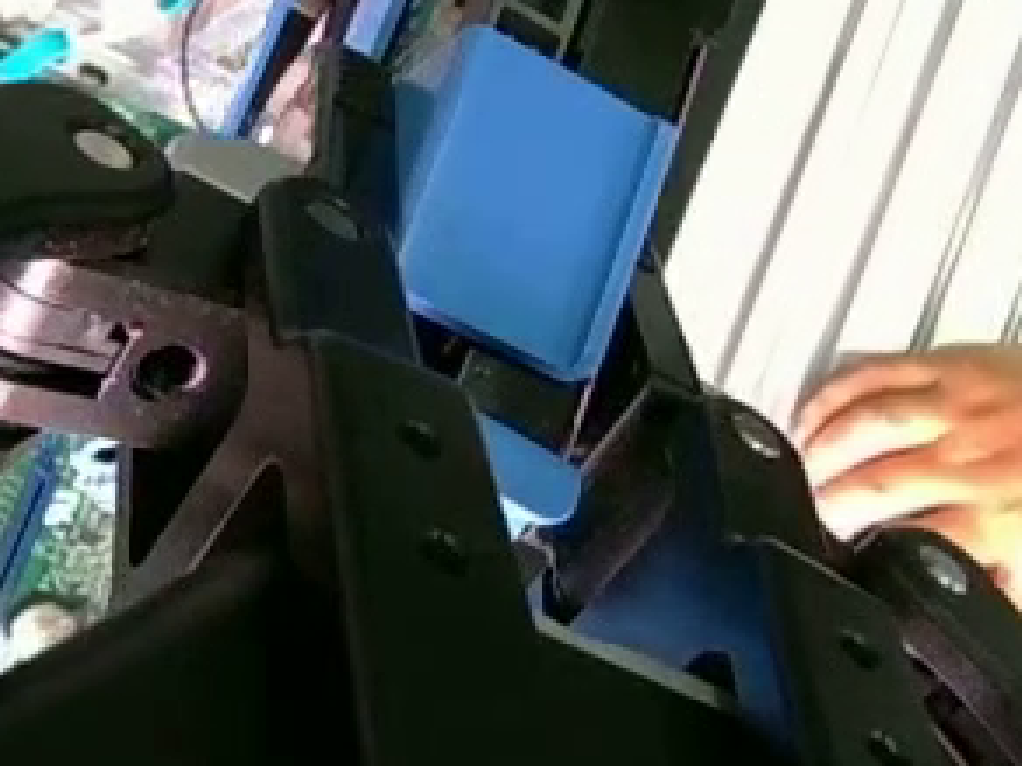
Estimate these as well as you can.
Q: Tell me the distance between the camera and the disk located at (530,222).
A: 14.2cm
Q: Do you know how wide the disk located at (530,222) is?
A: 2.7cm
